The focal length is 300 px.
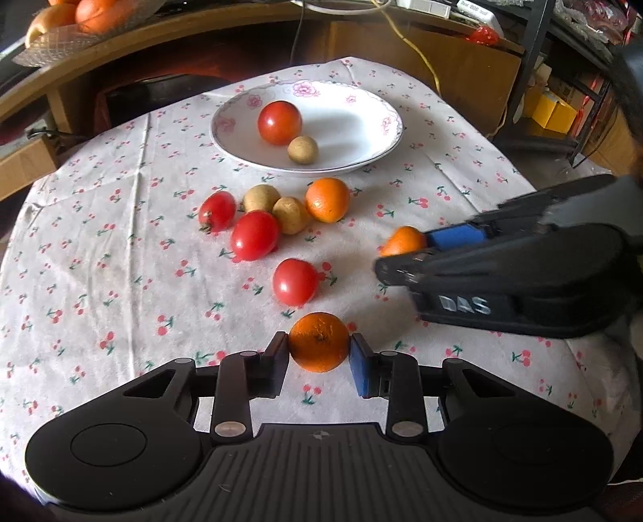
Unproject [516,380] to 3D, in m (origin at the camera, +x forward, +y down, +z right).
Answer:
(0.160, 0.073, 0.131)

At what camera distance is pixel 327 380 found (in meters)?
0.162

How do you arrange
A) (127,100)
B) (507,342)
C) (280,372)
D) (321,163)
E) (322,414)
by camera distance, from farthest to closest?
1. (127,100)
2. (321,163)
3. (507,342)
4. (322,414)
5. (280,372)

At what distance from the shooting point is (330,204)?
0.206 m

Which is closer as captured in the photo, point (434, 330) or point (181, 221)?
point (434, 330)

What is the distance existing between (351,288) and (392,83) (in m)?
0.338

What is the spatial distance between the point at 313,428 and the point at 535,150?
41.22 inches

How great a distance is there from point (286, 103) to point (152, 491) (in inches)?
11.18

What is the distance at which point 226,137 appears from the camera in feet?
0.811

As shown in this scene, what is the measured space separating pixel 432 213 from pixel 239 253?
0.518 feet

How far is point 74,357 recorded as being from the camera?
0.489ft

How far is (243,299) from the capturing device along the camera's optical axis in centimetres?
18.6

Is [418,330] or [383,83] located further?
[383,83]

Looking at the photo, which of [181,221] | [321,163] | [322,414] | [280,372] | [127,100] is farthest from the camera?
[127,100]

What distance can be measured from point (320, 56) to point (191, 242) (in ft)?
1.284

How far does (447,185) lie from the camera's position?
10.10 inches

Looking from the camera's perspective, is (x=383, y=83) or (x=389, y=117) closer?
(x=389, y=117)

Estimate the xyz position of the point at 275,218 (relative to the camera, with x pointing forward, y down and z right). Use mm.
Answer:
(201, -36, -31)

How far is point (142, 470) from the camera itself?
1.64 inches

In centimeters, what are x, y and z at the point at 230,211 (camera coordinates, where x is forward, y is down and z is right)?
(20.9, -4.3, -6.5)

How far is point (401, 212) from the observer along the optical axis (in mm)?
235

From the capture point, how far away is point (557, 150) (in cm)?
74.5

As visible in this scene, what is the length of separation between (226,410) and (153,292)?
14.8 cm
